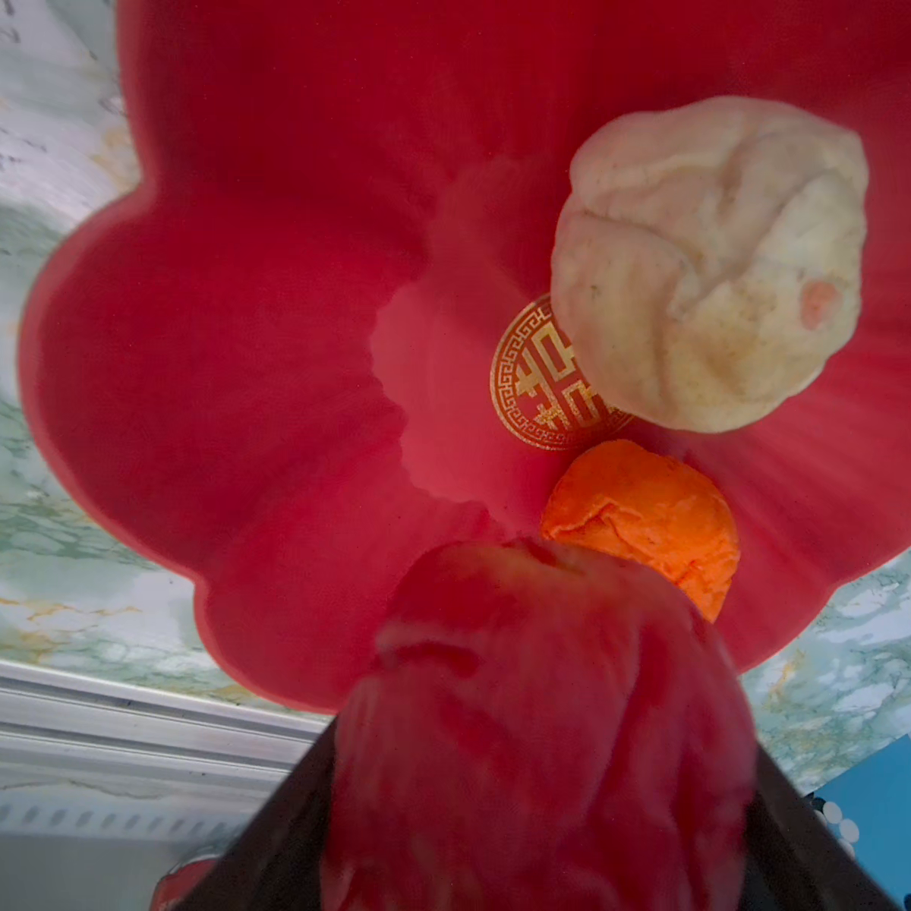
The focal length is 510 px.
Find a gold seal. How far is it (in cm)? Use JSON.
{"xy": [551, 409], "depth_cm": 17.7}
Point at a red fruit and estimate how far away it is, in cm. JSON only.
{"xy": [531, 780], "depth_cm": 6.1}
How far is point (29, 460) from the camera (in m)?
0.151
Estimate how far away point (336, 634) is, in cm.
16.9
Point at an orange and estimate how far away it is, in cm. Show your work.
Position in the image: (637, 507)
Edge pixels: (563, 475), (737, 563)
Apparent span = sqrt((737 - 563)**2 + (563 - 475)**2) = 195 px
True span ~ 6.1 cm
Depth = focal length * true span / apparent span = 510 * 6.1 / 195 = 16.0 cm
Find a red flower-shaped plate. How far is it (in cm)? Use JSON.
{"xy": [267, 324], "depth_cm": 12.2}
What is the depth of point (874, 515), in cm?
18.8
